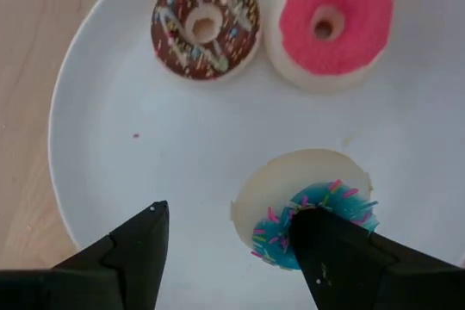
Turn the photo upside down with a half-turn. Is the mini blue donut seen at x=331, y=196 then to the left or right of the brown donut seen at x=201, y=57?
left
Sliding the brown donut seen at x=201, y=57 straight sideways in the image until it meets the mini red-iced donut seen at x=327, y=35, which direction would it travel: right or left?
right
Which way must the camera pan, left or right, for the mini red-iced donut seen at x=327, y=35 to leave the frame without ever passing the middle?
left
